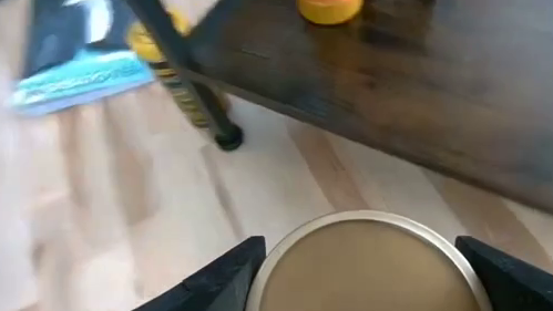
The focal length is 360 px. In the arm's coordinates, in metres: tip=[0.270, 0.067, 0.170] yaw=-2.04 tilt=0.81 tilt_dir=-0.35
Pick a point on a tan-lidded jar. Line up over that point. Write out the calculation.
Tan-lidded jar: at (368, 298)
Where the gripper would land: (364, 252)
Gap right in the image ≈ 0.002 m
Gap up in the image ≈ -0.017 m
Image right, in the arm's axes = (cos(yaw), sin(yaw)) = (cos(-2.04), sin(-2.04)) = (-0.452, -0.892)
Image up, in the arm's axes = (-sin(yaw), cos(yaw)) = (0.892, -0.452)
Move = gap right × image right + gap up × image up = 0.002 × (-0.452, -0.892) + (-0.017) × (0.892, -0.452) = (-0.016, 0.006) m
Target = tip + move = (0.270, 0.067) + (-0.016, 0.006) = (0.254, 0.073) m
Distance to move = √((-0.016)² + 0.006²) = 0.017 m
Already lined up (within 0.02 m)? 0.017 < 0.02, so yes
